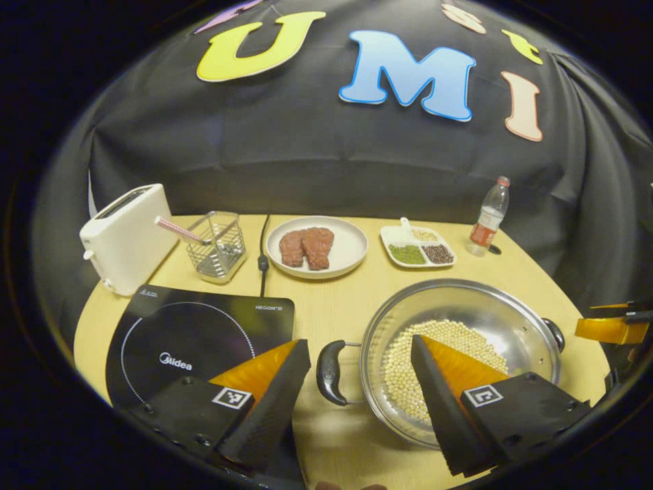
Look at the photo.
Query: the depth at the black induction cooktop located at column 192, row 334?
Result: 21.0cm
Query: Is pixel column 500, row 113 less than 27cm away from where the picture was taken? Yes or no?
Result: no
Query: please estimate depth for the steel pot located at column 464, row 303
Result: 26.1cm
